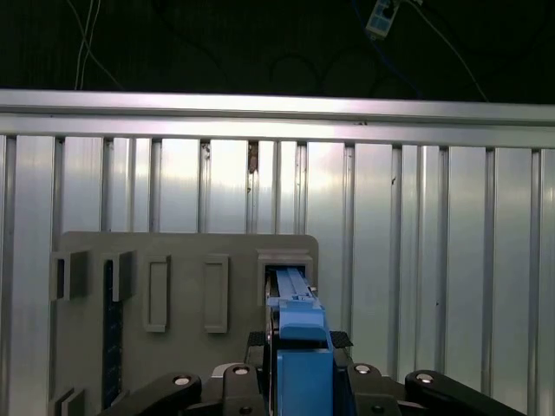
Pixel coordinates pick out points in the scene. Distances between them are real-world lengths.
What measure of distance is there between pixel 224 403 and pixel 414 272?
9.16 inches

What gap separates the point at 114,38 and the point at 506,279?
1.272 metres

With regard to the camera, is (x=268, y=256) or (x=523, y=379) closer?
(x=268, y=256)

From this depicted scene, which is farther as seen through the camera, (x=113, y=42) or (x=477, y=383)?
(x=113, y=42)

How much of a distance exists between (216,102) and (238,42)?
3.139ft

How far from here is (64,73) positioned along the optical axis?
1.118 meters

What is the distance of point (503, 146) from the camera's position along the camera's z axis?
0.288 m

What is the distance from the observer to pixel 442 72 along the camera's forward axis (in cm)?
112.7

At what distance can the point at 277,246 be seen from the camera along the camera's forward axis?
275 millimetres

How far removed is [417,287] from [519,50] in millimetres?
1251

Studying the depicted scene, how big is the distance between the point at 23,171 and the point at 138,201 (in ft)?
0.322

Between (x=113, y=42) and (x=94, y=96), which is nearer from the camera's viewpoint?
(x=94, y=96)

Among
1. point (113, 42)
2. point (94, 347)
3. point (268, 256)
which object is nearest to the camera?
point (268, 256)

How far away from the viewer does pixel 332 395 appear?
12.4 cm

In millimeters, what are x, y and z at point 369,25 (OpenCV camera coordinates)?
(309, -611, 1118)

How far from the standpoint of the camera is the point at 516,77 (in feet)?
3.729

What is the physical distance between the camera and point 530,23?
113.8 cm

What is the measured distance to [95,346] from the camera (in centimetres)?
27.1

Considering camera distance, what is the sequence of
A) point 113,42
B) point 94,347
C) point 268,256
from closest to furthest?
point 268,256, point 94,347, point 113,42

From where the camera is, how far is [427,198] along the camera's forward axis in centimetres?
28.7

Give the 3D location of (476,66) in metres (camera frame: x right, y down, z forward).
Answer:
(0.668, -0.484, 1.131)

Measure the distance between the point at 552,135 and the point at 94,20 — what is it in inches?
51.44

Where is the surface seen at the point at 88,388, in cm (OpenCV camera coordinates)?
(-14.9, 14.0, 27.0)
